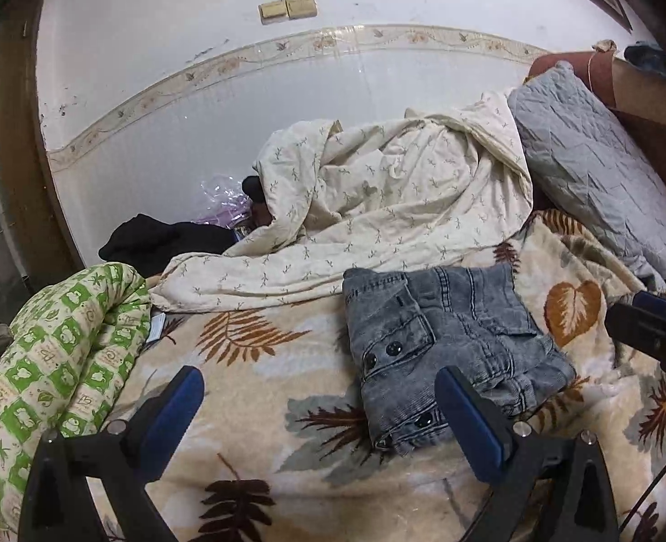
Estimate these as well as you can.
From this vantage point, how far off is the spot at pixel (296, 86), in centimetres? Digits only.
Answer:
69.5
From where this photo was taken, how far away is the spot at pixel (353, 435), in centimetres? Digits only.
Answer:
21.8
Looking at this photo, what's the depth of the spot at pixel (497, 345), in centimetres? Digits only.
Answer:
20.5
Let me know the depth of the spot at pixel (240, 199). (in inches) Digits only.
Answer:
24.6
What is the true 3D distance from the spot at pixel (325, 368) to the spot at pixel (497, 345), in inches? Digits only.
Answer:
7.2
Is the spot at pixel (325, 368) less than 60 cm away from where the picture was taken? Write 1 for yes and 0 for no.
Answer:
1
